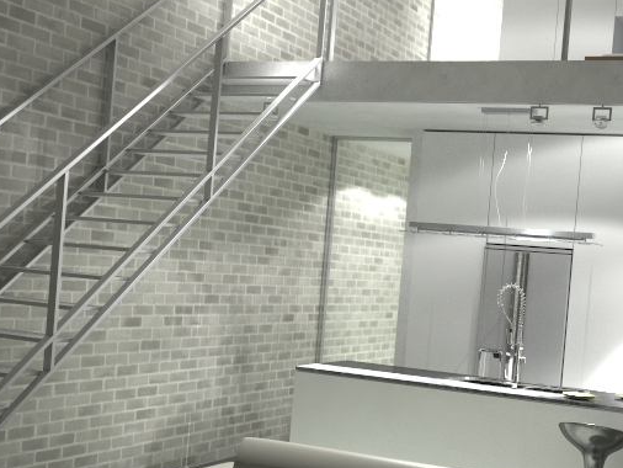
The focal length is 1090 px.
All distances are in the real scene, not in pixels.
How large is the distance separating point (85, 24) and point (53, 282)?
224cm

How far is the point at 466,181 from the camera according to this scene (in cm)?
949

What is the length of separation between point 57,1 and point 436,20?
663 cm

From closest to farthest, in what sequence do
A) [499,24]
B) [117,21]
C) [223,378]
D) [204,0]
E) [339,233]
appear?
[117,21] < [204,0] < [223,378] < [339,233] < [499,24]

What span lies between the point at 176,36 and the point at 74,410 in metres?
2.88

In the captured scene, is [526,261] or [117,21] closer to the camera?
[117,21]

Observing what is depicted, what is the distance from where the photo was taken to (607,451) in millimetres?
6448

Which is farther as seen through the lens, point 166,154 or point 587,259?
point 587,259

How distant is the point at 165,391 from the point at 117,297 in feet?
7.46

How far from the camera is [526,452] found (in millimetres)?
7187

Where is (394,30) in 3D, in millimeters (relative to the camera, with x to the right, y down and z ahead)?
(911, -2220, 12004)

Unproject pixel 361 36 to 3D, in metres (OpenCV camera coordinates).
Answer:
(0.51, -2.02, 11.25)

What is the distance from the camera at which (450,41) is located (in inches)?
505

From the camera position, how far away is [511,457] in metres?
7.23

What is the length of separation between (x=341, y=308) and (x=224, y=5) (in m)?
3.26

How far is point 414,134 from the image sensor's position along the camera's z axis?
9.73 metres

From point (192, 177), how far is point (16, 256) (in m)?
1.24

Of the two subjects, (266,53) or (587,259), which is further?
(266,53)

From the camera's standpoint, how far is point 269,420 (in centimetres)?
999

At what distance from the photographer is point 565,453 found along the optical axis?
7064 millimetres

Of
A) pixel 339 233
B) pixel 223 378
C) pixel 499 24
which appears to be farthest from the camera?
pixel 499 24

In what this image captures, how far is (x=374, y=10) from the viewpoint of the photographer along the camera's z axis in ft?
37.8

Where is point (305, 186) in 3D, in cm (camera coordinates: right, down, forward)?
(-5, -45, 1037)
